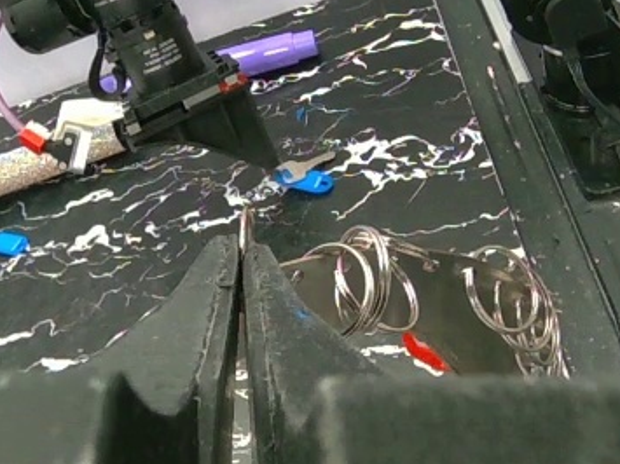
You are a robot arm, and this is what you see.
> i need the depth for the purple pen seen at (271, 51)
0.657 meters.
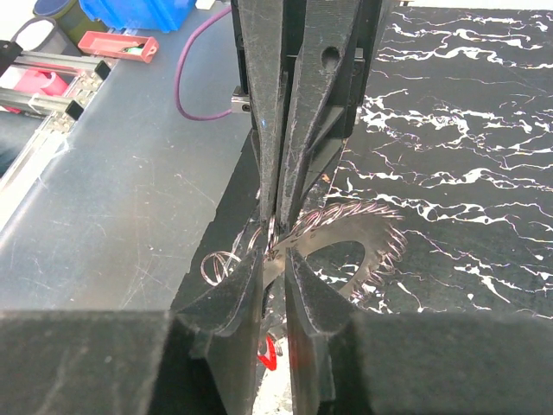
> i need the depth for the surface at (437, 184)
0.445 meters.
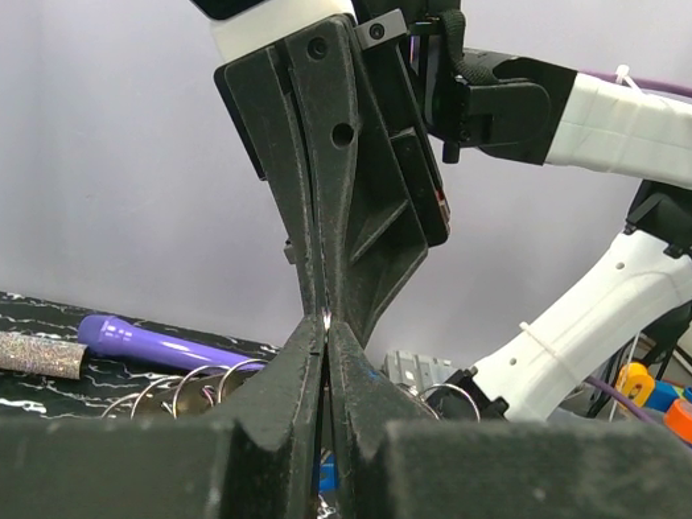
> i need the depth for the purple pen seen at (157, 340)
0.612 meters.
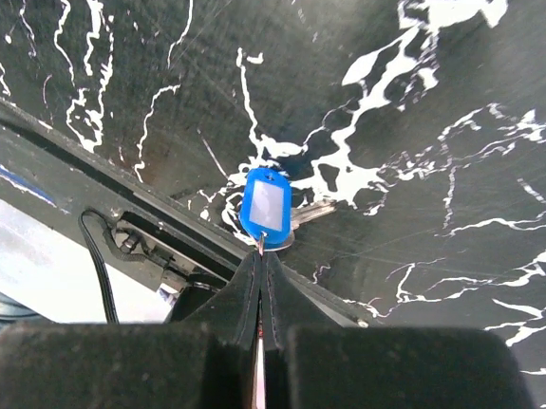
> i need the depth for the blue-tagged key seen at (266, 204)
0.159 meters.
